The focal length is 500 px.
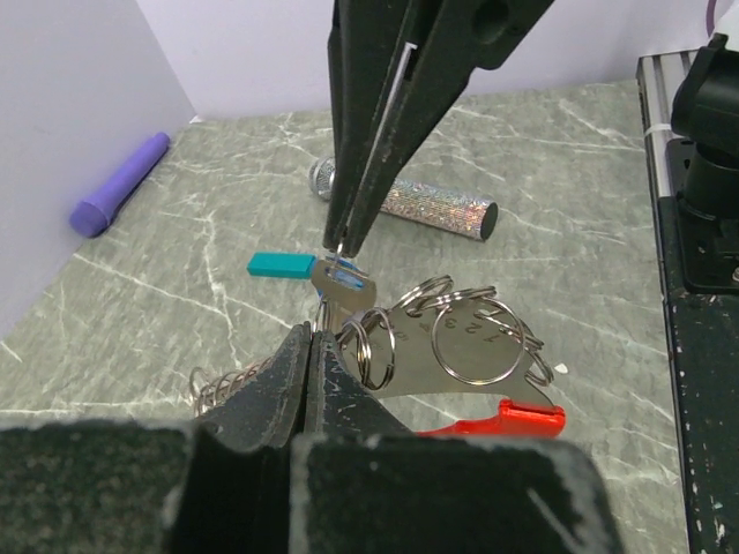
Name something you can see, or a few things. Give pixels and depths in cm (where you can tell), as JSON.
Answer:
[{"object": "keyring", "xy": [465, 346]}, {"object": "coiled chain", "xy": [226, 381]}, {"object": "red clip", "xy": [494, 419]}, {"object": "blue tag", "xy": [281, 266], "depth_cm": 53.7}, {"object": "small silver key", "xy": [342, 289]}]

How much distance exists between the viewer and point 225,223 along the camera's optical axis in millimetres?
636

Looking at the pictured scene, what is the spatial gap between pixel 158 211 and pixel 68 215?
0.124 meters

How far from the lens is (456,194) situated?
1.681 feet

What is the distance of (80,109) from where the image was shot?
67.9cm

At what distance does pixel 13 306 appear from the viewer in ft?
1.974

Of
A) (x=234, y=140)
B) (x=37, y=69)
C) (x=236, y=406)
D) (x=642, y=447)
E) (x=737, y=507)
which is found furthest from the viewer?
(x=234, y=140)

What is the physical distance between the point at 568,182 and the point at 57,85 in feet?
2.170

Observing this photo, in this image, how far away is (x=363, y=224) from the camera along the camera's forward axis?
0.154 m

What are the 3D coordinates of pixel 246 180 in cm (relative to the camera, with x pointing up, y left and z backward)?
(13.6, 17.4, -69.3)

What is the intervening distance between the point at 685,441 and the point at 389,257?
0.957ft

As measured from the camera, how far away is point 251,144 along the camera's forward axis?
758mm

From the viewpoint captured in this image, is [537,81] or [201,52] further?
[201,52]

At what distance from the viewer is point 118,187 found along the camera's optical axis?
2.345 ft

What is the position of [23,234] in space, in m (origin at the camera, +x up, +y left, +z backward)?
(0.055, 0.448, -0.612)

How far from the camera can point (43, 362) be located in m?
0.537

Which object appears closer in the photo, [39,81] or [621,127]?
[621,127]

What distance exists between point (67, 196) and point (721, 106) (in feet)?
2.410
